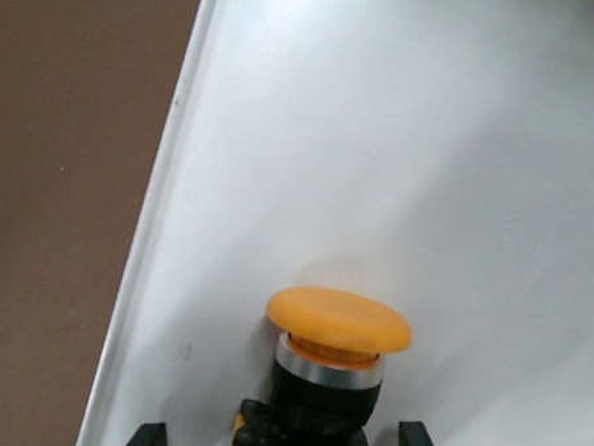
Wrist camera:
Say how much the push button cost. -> Can't tell from the photo.
Depth of point (569, 259) from the viewer in cm? Round it. -> 15 cm
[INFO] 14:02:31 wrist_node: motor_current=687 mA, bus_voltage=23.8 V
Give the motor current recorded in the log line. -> 687 mA
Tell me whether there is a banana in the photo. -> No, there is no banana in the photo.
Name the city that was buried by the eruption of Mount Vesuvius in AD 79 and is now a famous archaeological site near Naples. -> The city was Pompeii.
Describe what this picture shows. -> A yellow-orange mushroom-shaped push button with a silver collar and black body is in front of a white surface, with a plain brown area to the left.
What's the distance from my viewpoint to the button at (318, 432) in cm? Round it. -> 13 cm
